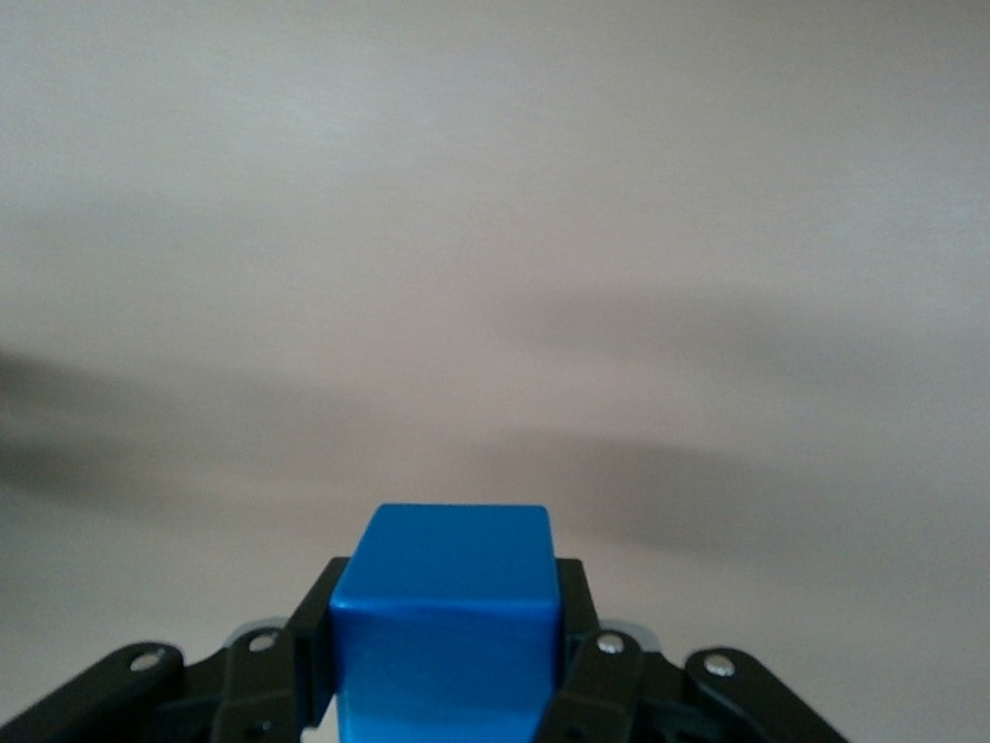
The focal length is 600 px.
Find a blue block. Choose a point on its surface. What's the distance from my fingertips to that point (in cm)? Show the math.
Where the fingertips would meet: pixel (459, 591), depth ≈ 16.4 cm
Blue block: pixel (444, 602), depth ≈ 12.8 cm
Ahead = object depth − fingertip depth = 12.8 − 16.4 = -3.6 cm
Right of the fingertips ≈ -0.1 cm
Down from the fingertips ≈ -1.1 cm
Distance = √(ahead² + right² + down²) = √((-3.6)² + (-0.1)² + (-1.1)²) = 3.8 cm
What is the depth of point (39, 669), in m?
0.39
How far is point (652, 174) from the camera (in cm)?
28.1
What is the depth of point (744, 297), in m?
0.29
